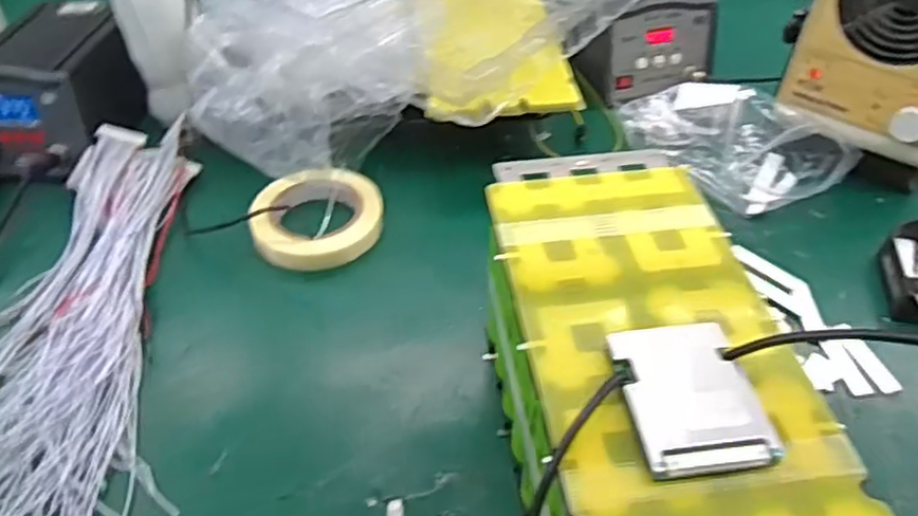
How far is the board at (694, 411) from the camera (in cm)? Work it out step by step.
Edge pixels: (669, 325), (721, 473)
Actual size ~ 7.6 cm
Apparent size = sqrt((721 - 669)**2 + (473 - 325)**2) = 157 px
Focal length ~ 710 px
Depth = focal length * actual size / apparent size = 710 * 7.6 / 157 = 34.4 cm
